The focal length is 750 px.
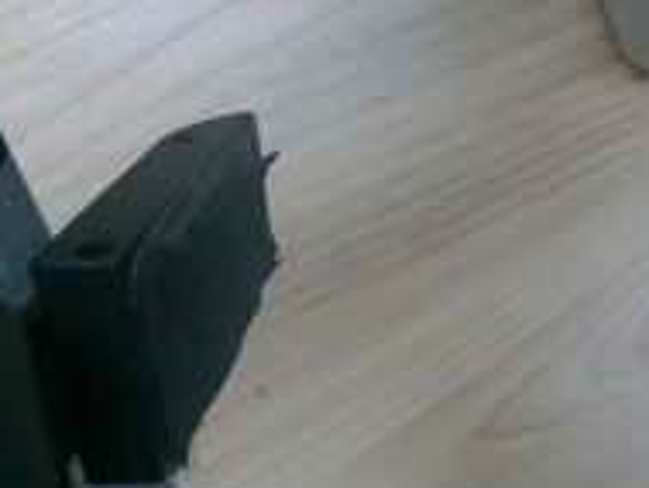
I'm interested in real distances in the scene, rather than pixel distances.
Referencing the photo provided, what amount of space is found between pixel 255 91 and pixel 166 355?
0.418ft

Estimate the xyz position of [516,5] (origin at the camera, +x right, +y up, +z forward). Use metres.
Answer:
(0.051, 0.064, 0.191)

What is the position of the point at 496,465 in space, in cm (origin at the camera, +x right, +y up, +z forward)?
(4.4, -5.6, 18.8)

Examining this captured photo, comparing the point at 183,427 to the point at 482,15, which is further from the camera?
the point at 482,15

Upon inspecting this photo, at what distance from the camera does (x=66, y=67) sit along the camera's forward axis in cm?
20.7

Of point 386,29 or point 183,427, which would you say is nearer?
point 183,427

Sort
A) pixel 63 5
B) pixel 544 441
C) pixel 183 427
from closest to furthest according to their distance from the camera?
pixel 183 427
pixel 544 441
pixel 63 5

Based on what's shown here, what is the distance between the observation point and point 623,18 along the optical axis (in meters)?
0.17

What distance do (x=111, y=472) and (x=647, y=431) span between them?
145 mm

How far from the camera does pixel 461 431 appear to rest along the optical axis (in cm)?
18.9

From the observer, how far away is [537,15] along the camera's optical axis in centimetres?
19.0

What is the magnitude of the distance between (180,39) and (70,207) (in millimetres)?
51

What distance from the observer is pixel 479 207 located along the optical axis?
0.19 meters

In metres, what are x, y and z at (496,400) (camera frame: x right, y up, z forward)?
(0.044, -0.040, 0.188)

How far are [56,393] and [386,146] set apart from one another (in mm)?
128

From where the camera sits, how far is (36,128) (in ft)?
0.68

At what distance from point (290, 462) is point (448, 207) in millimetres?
74

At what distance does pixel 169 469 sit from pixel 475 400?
0.389 feet

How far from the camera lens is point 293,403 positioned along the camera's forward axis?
0.20 m

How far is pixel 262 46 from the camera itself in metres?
0.20

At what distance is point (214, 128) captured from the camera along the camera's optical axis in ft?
0.35

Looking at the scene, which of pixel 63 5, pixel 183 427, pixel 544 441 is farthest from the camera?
pixel 63 5

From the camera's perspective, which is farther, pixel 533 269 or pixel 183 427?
pixel 533 269
